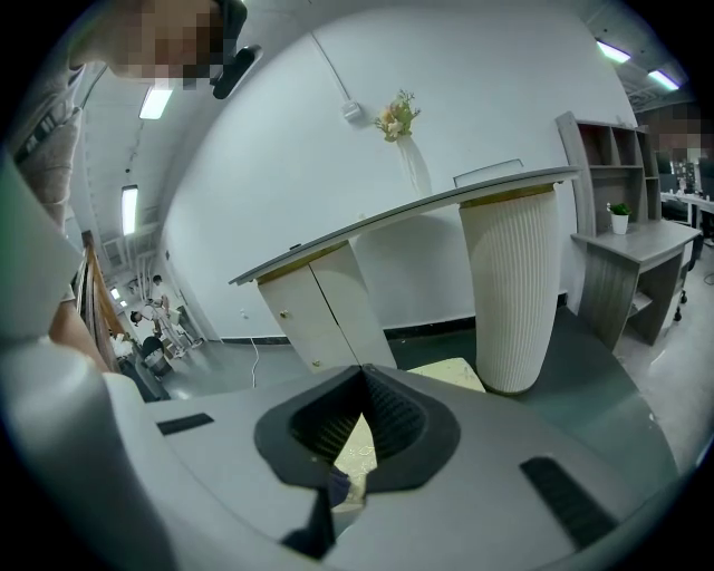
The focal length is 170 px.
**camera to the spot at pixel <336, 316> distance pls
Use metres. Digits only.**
0.551

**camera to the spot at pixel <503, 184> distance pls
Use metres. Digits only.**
0.225

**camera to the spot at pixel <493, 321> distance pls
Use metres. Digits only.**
0.448

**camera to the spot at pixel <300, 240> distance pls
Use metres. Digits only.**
1.011

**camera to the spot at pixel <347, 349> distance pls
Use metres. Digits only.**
0.598

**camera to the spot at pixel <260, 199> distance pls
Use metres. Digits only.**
0.979

